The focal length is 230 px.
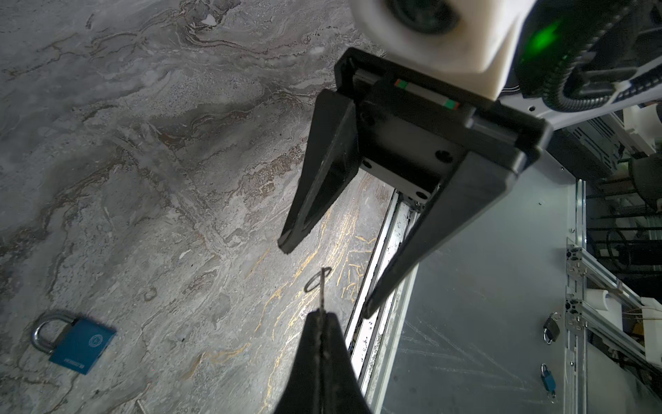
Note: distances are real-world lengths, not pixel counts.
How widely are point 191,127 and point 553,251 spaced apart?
0.806 m

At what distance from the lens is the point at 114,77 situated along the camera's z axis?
0.296 metres

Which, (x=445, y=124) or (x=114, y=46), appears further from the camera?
(x=114, y=46)

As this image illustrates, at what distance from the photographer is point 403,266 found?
0.100 meters

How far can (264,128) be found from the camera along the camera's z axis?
1.171ft

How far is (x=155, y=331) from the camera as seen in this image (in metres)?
0.258

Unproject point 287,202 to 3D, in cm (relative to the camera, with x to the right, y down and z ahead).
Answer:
(-5.7, 1.2, 34.6)

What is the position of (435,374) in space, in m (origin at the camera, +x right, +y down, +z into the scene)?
(0.177, 0.271, 0.371)

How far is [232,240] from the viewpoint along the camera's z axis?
30.7 centimetres

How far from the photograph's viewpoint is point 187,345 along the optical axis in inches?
10.47

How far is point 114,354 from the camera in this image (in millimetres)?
242

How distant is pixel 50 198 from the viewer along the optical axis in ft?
0.818

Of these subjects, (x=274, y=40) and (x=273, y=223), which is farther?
(x=274, y=40)

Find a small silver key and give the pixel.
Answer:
(322, 286)

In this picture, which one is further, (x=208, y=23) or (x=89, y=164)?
(x=208, y=23)

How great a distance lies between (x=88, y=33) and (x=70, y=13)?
0.100ft

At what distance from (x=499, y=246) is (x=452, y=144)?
520 mm

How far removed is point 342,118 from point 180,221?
26.7cm
